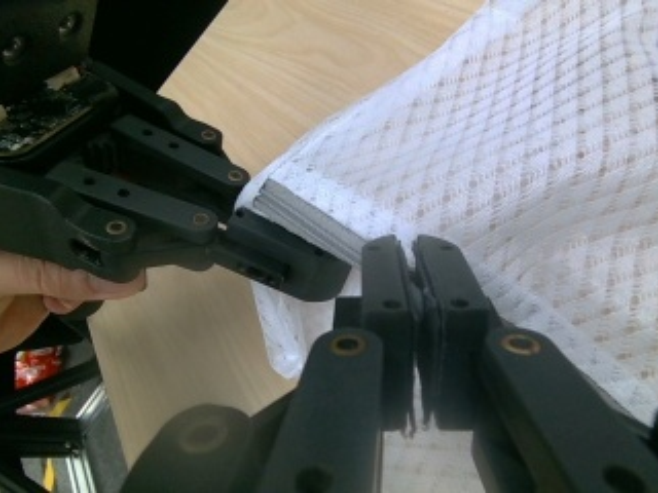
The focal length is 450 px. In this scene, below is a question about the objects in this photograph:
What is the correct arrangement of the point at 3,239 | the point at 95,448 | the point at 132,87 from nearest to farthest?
the point at 3,239
the point at 132,87
the point at 95,448

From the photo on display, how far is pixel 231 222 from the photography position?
0.122m

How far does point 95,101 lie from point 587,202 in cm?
15.0

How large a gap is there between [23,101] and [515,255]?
0.143 metres

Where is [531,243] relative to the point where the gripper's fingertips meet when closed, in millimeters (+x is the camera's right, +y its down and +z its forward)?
(48, -7, 30)

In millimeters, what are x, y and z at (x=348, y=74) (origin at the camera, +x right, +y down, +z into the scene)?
(12, -99, 257)

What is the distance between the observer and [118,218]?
11.2cm

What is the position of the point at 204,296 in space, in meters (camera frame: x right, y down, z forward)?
(-0.070, 0.029, 0.262)

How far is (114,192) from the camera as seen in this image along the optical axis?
0.117 m

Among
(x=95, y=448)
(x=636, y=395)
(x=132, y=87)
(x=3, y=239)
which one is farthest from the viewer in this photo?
(x=95, y=448)

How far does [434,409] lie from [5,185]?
0.340 ft

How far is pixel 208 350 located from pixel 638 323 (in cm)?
19.8

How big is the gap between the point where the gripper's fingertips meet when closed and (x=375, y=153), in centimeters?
4.6

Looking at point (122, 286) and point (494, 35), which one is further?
point (494, 35)

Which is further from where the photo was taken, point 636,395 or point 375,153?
point 375,153

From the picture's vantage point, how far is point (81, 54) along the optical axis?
0.125 meters

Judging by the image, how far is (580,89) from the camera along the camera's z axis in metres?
0.144

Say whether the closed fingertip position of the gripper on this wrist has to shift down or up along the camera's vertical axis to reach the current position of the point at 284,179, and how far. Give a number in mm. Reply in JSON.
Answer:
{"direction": "up", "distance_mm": 25}

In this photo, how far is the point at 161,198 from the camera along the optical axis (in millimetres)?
120

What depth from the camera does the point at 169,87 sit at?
0.397 meters

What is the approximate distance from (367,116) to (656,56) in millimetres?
95

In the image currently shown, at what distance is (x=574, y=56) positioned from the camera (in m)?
0.149

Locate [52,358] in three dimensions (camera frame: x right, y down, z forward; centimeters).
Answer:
(-97.3, 39.7, 166.2)

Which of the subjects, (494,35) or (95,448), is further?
(95,448)

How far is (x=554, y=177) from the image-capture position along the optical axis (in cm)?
13.9

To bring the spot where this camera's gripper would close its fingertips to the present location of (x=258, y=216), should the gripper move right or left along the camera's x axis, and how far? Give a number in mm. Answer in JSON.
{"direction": "left", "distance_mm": 38}

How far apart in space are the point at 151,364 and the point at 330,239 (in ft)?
0.664
